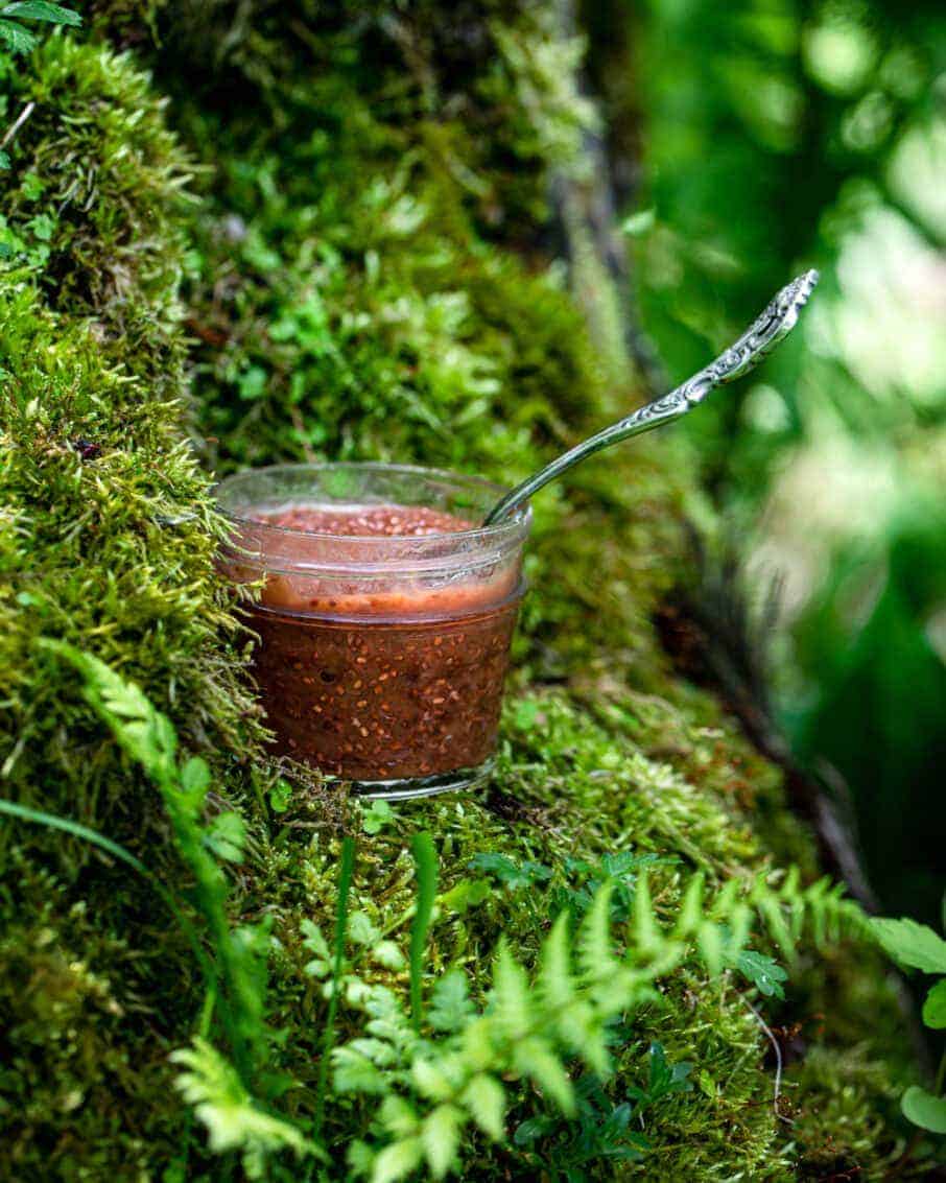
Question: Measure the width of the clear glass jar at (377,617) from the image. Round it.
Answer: 9 centimetres.

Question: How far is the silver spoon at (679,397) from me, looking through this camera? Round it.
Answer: 41 centimetres.

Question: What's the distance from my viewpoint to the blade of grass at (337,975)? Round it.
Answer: 36 centimetres.

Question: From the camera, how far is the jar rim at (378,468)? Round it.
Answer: 49 centimetres.

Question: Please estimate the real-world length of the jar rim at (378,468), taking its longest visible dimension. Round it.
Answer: 9 centimetres.

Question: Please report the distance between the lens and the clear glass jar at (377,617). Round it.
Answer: 41 centimetres.

